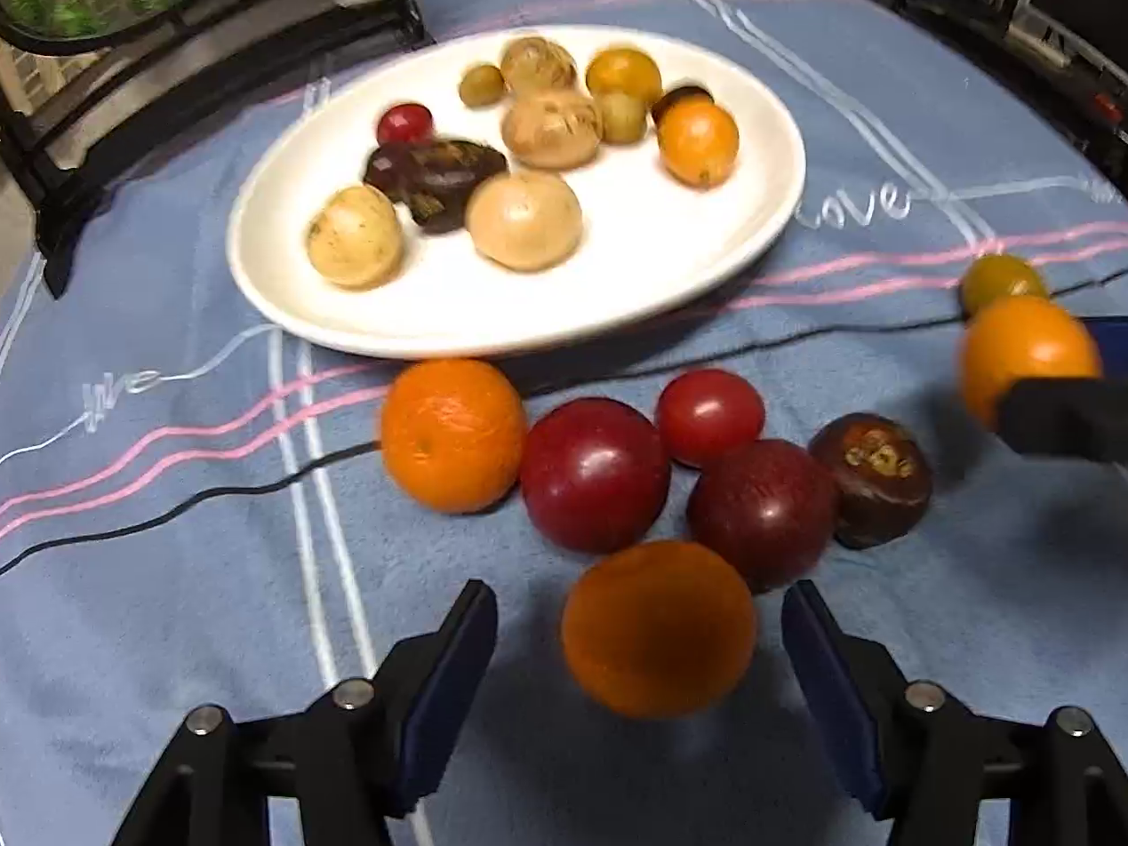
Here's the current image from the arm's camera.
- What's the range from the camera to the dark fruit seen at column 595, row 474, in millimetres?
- 131 mm
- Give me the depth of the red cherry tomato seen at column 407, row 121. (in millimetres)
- 214 mm
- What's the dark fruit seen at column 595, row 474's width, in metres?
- 0.038 m
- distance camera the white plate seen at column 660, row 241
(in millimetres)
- 204 mm
